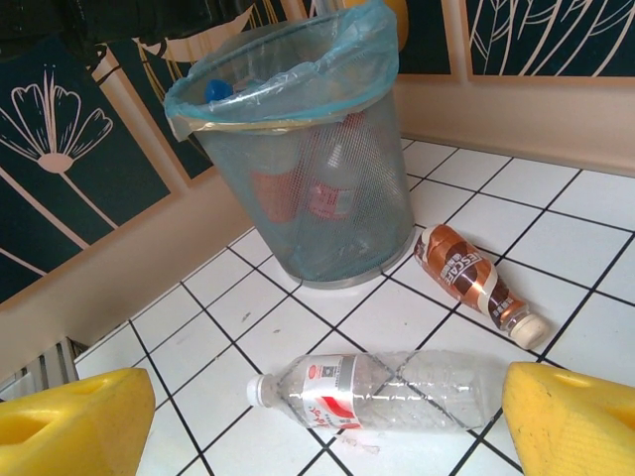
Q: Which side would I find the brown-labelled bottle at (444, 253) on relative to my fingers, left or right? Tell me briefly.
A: The brown-labelled bottle at (444, 253)? right.
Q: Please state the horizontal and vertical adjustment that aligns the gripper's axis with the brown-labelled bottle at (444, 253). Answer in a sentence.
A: It's 13.7 centimeters right and 13.2 centimeters down.
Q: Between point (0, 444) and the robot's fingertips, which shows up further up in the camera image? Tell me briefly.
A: In the camera image, the robot's fingertips appear further up.
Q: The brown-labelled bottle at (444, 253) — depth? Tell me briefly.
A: About 43.4 centimeters.
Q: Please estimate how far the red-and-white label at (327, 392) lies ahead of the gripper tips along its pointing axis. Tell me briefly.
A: Around 18.5 centimeters to go.
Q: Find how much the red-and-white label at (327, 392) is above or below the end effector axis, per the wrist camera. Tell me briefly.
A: Estimate: 20.4 centimeters down.
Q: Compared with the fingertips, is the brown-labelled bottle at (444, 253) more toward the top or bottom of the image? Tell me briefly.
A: The brown-labelled bottle at (444, 253) is nearer the top of the image than the fingertips.
